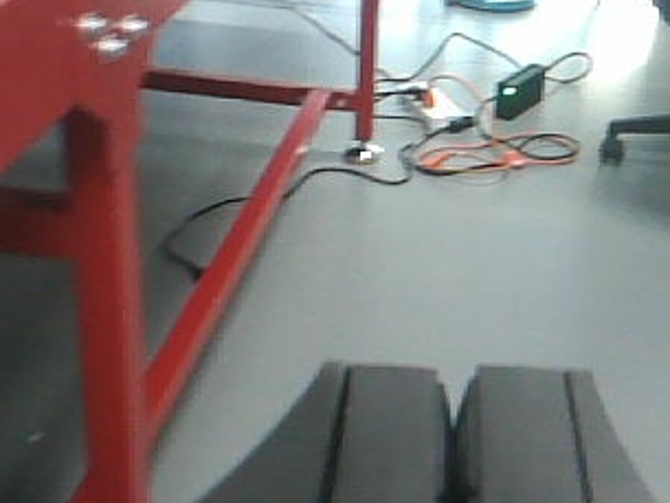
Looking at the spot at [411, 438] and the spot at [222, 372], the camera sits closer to the spot at [411, 438].
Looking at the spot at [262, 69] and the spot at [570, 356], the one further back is the spot at [262, 69].
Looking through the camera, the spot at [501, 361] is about 1.61 metres away.
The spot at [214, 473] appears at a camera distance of 1.40 metres.
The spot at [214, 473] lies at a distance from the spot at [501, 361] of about 0.47 metres.
